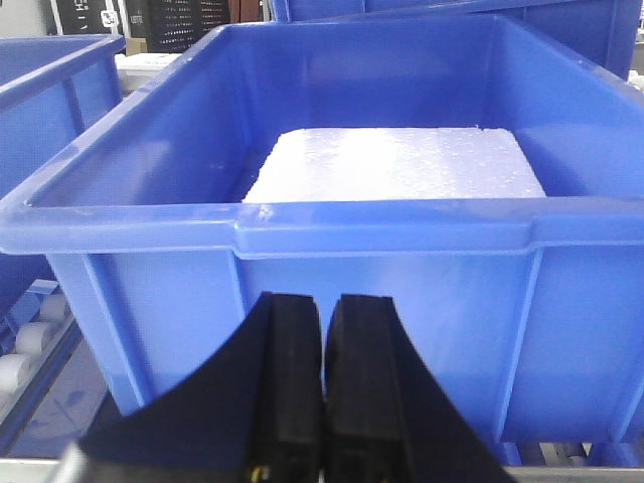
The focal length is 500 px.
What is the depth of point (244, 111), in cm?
64.6
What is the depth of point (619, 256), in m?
0.224
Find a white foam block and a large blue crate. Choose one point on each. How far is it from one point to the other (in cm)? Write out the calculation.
White foam block: pixel (325, 163), depth ≈ 46.6 cm
Large blue crate: pixel (517, 292), depth ≈ 23.7 cm
Offset across the image ≈ 12.1 cm
Depth offset = 46.6 − 23.7 = 22.9 cm
Straight-line distance = √(offset across the image² + depth offset²) = √(12.1² + 22.9²) = 25.9 cm
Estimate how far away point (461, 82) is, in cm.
61.9
